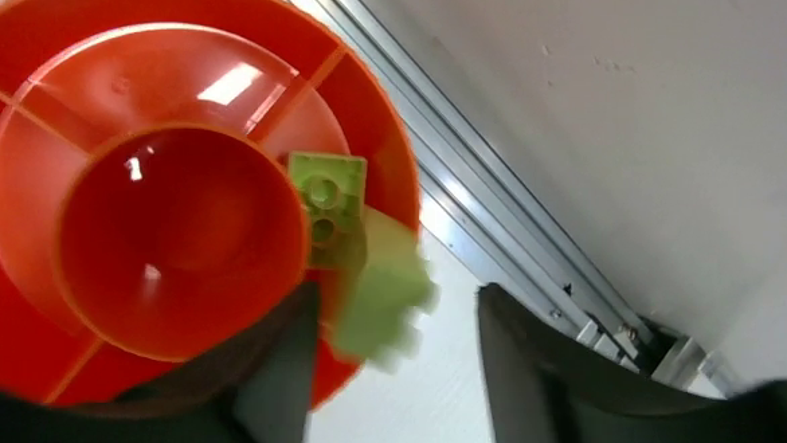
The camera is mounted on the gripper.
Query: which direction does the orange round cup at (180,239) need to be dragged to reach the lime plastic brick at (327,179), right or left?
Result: right
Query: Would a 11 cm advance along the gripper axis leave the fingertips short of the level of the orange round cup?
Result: no
